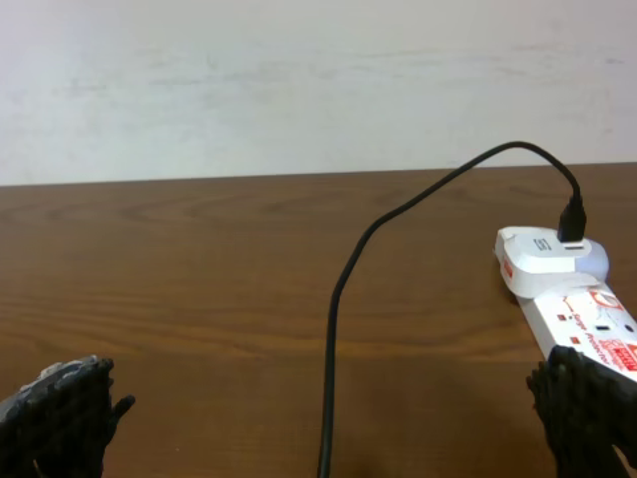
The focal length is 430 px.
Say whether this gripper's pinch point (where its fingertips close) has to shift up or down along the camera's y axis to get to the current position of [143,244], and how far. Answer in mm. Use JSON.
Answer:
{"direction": "up", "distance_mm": 28}

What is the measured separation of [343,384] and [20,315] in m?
0.318

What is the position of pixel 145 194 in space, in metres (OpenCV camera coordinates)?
(-0.250, -0.064, 0.618)

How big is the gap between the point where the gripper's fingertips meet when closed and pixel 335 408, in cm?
20.4

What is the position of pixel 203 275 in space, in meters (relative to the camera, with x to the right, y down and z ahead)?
(-0.115, 0.036, 0.430)

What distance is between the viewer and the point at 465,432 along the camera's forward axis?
0.260 meters

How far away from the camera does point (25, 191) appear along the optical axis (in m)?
0.677

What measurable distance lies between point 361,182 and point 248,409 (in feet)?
1.190

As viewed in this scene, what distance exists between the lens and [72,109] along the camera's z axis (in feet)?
1.995

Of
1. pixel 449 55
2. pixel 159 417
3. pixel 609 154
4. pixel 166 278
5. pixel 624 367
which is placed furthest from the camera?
pixel 609 154

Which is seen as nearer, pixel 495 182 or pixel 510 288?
pixel 510 288

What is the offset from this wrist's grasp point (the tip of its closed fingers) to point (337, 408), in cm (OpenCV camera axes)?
(1.4, 7.7, 18.9)

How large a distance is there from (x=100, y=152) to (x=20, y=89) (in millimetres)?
131

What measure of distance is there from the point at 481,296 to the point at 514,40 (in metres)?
0.342

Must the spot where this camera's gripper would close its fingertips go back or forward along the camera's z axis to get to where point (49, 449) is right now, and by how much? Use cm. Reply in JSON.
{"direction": "back", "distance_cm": 2.4}

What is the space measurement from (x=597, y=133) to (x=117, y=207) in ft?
2.146

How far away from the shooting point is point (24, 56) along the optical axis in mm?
575

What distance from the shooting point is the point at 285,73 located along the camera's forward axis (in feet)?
1.841

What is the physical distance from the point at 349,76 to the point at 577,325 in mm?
402

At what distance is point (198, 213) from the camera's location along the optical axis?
550 millimetres

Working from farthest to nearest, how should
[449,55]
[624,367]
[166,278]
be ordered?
[449,55] > [166,278] > [624,367]

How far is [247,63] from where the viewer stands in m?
0.558

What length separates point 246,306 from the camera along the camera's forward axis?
1.256ft

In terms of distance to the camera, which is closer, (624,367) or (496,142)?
(624,367)

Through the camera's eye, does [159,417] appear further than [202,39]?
No

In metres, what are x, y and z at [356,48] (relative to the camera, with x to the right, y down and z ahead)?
(0.047, -0.239, 0.539)

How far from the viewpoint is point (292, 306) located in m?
0.377
